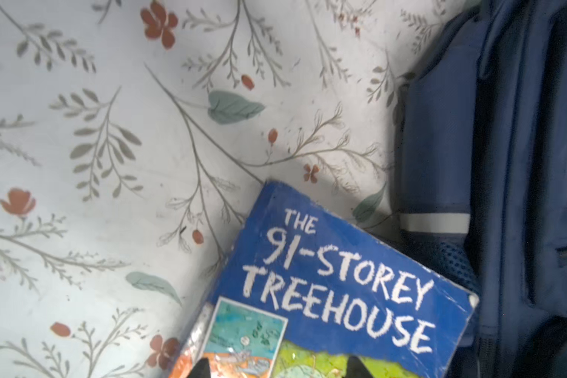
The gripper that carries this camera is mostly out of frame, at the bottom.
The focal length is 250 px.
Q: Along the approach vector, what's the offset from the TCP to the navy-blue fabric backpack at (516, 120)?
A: Roughly 8.7 centimeters.
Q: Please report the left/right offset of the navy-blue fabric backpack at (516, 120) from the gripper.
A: Right: 13.6 centimeters.
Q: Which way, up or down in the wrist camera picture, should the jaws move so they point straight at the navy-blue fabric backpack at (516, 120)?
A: Up.
